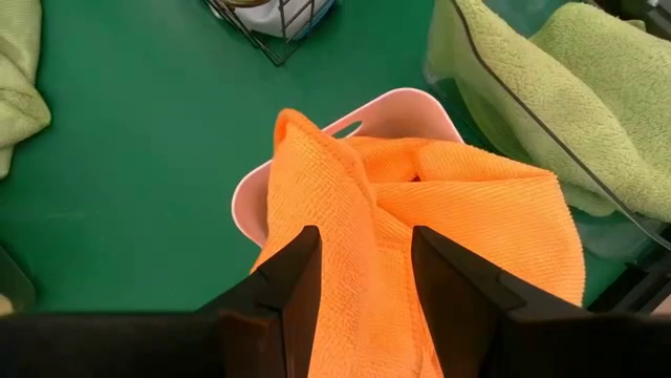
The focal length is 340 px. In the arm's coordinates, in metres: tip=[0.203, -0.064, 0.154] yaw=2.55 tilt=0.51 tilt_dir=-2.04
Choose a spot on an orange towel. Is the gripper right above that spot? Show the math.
Orange towel: pixel (461, 200)
Where the gripper would land: (365, 246)
Gap right in the picture ≈ 0.049 m
Gap up in the picture ≈ 0.022 m
Picture right, in the arm's axes = (cos(yaw), sin(yaw)) = (cos(2.55), sin(2.55)) = (-0.830, 0.558)
Picture up, in the arm's axes = (-sin(yaw), cos(yaw)) = (-0.558, -0.830)
Move = gap right · picture right + gap up · picture up = 0.049 · (-0.830, 0.558) + 0.022 · (-0.558, -0.830) = (-0.053, 0.009) m
New position = tip + move = (0.203, -0.064) + (-0.053, 0.009) = (0.150, -0.055) m
Length of the move = √((-0.053)² + 0.009²) = 0.054 m
Lined up (within 0.02 m)? 0.054 ≥ 0.02, so no
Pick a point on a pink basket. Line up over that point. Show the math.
Pink basket: pixel (393, 105)
Where the gripper would land: (365, 246)
Gap right in the picture ≈ 0.019 m
Gap up in the picture ≈ 0.084 m
Picture right, in the arm's axes = (cos(yaw), sin(yaw)) = (cos(2.55), sin(2.55)) = (-0.830, 0.558)
Picture up, in the arm's axes = (-sin(yaw), cos(yaw)) = (-0.558, -0.830)
Move = gap right · picture right + gap up · picture up = 0.019 · (-0.830, 0.558) + 0.084 · (-0.558, -0.830) = (-0.063, -0.059) m
New position = tip + move = (0.203, -0.064) + (-0.063, -0.059) = (0.140, -0.123) m
Length of the move = √((-0.063)² + (-0.059)²) = 0.086 m
Lined up already (within 0.02 m)? 0.086 ≥ 0.02, so no
